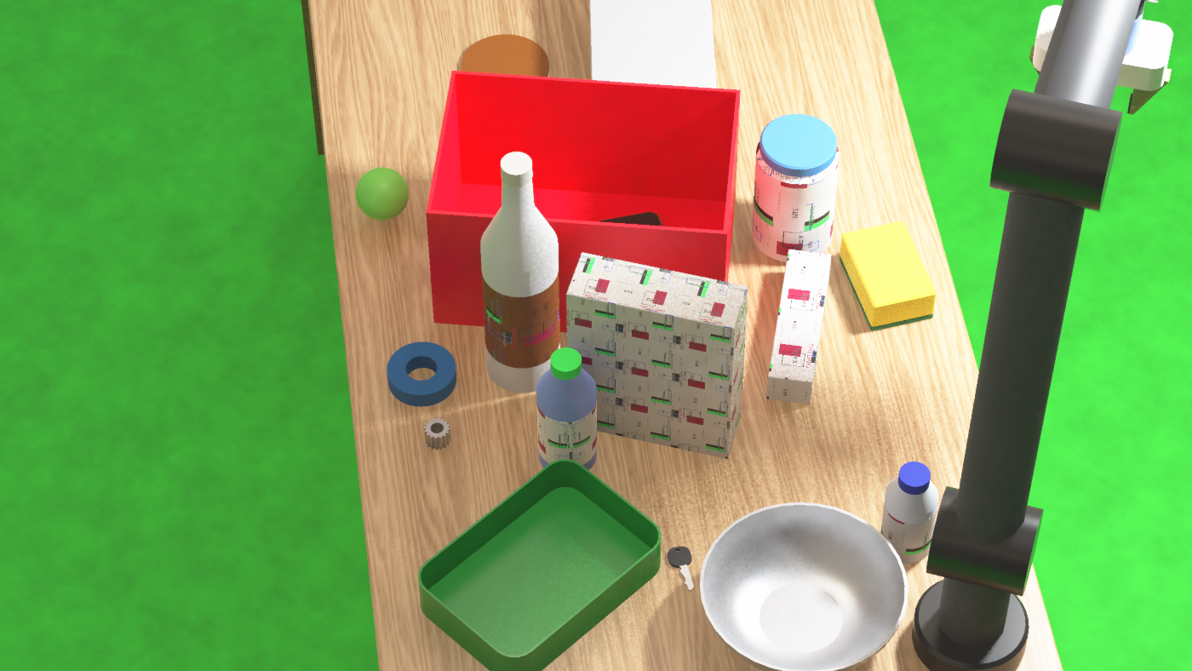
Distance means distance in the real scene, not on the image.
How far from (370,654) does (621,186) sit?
866 millimetres

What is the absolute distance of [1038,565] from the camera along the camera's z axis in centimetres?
383.7

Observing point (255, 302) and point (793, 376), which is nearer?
point (793, 376)

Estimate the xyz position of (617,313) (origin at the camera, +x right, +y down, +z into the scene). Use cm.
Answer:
(2.1, -2.1, 283.2)

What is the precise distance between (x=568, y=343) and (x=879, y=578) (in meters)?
0.377

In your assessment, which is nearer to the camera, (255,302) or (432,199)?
(432,199)

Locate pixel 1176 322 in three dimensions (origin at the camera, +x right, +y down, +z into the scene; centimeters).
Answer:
(80.4, -1.8, 410.0)

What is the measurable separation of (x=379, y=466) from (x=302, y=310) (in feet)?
3.911

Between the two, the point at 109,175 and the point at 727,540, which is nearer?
the point at 727,540

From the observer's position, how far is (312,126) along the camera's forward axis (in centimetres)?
434.6

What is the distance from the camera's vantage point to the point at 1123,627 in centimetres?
377.4

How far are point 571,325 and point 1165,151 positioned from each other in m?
1.696

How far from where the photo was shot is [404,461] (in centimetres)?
295.8

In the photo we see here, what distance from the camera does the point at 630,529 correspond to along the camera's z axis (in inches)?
113.95

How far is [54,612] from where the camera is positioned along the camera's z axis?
3.795 m

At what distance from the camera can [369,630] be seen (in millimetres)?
3776

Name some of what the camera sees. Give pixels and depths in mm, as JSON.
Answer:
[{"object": "bottle", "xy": [567, 411], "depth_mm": 2864}, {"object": "sponge", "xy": [887, 276], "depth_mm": 3059}]

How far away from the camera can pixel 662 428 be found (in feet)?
9.675
